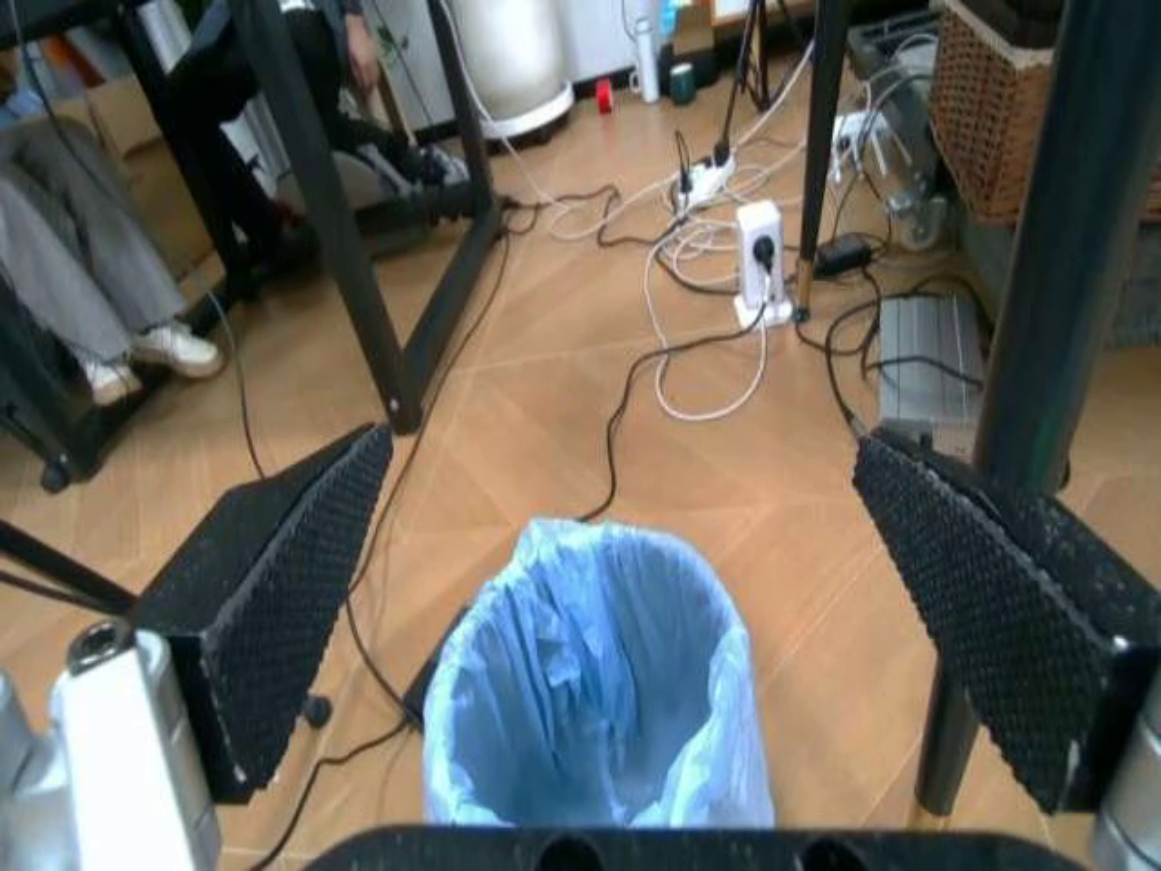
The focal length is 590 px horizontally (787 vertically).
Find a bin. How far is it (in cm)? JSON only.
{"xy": [590, 697], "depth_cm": 56.4}
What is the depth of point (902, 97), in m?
1.272
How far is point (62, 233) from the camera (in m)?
1.279
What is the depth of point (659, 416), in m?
1.002
